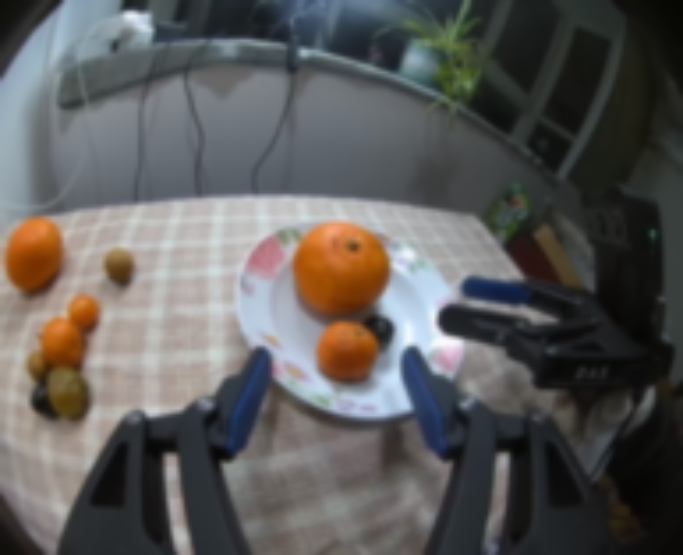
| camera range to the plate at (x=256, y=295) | 6.8 inches |
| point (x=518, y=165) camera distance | 24.9 inches |
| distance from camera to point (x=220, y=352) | 6.5 inches |
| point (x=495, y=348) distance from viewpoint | 9.3 inches |
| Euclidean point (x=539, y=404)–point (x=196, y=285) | 14.1 inches |
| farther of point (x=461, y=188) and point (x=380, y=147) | Point (x=461, y=188) |
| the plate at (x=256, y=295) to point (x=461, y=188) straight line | 27.2 inches |
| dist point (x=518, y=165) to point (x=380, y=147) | 20.5 inches |
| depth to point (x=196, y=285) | 7.6 inches |
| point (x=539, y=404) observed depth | 7.8 inches |
